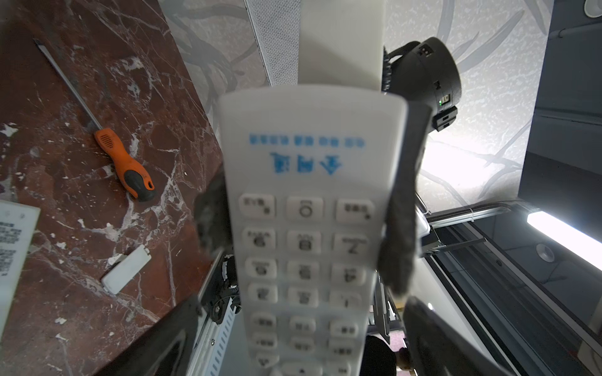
Input: In order to align with the orange-and-black screwdriver at (132, 174), should the arm translate left or right?
Output: Left.
Input: How far up or down in the gripper frame must the TCP shift to be aligned with the white plastic remote at (312, 140)?
Output: Up 73 millimetres.
Input: How far must the arm move sideways so the gripper is aligned with the white plastic remote at (312, 140)?
Output: Right 4 millimetres.
Input: How far ahead of the fingertips, along the approach axis, is the orange-and-black screwdriver at (132, 174)?
Output: 208 millimetres.
